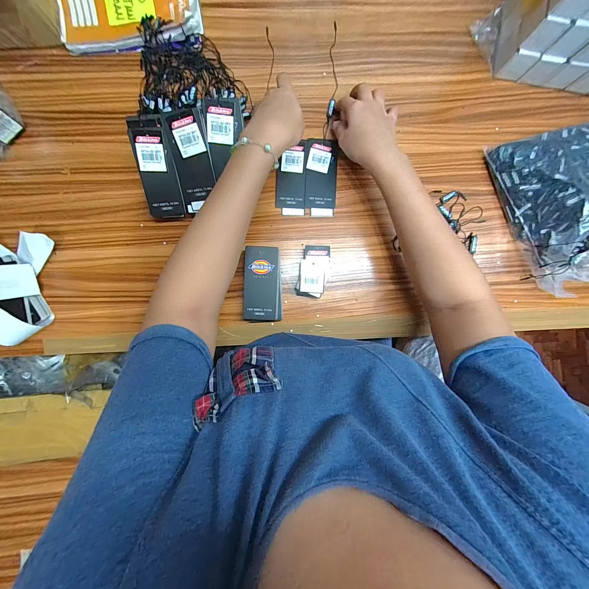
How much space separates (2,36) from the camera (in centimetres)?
36.7

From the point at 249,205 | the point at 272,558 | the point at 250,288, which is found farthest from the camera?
the point at 250,288

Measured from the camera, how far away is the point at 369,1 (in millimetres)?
400

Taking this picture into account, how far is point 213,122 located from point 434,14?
0.399 metres

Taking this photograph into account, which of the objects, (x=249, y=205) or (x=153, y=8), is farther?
(x=153, y=8)

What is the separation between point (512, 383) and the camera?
0.207 meters

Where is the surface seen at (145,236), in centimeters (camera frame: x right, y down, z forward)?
(-23.5, -9.1, 39.7)

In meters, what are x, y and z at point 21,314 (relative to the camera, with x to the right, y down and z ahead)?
(-0.386, 0.028, 0.357)

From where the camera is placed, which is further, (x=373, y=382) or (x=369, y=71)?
(x=369, y=71)

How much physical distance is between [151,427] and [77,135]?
1.591ft

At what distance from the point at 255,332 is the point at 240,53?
0.446 metres

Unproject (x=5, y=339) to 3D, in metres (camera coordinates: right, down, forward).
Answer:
(-0.402, 0.063, 0.350)

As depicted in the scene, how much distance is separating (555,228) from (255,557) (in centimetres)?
55.7

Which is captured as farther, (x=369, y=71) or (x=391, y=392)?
(x=369, y=71)

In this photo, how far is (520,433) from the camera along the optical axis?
18.0cm

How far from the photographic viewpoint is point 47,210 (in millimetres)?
398

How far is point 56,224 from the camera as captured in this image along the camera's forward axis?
0.398 m

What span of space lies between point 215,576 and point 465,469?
0.153 m

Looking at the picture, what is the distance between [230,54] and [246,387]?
19.73 inches

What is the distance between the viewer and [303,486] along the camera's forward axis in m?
0.148

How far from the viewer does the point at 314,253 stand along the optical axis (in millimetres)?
383

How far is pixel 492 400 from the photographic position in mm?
209

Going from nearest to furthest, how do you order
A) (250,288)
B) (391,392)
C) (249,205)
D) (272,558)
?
(272,558), (391,392), (249,205), (250,288)
